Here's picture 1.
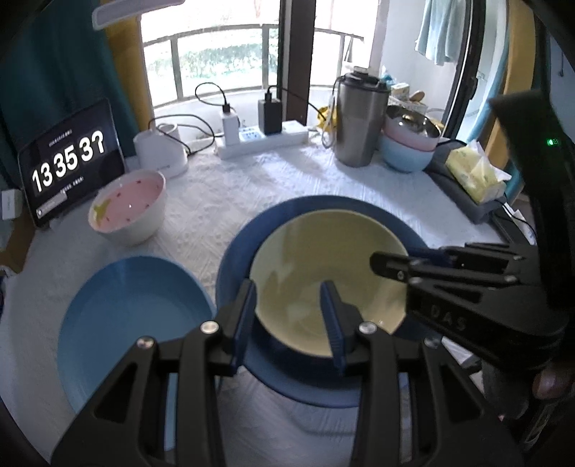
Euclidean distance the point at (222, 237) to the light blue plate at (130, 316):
14.7 cm
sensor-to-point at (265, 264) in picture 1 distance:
15.9 cm
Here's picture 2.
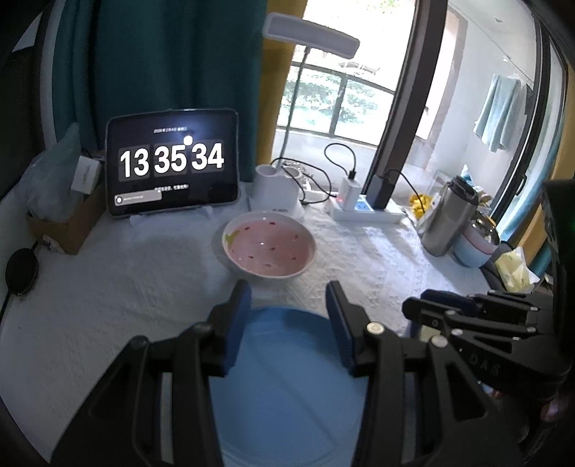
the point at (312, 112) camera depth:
176.6 cm
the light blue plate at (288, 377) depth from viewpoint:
19.1 cm
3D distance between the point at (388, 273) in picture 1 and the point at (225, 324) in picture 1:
11.1 cm
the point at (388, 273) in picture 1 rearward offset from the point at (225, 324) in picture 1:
5.6 cm
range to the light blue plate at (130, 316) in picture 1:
17.6 cm
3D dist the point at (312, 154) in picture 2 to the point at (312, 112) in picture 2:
40.1 cm
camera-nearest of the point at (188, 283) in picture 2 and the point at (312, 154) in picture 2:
The point at (188, 283) in picture 2
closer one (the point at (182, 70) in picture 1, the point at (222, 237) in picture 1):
The point at (222, 237) in picture 1
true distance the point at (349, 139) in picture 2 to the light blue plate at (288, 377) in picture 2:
214.0 cm
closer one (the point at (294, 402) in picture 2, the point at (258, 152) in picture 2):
The point at (294, 402) in picture 2
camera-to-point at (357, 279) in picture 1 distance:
17.8 cm
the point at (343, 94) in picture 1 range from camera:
28.8 cm
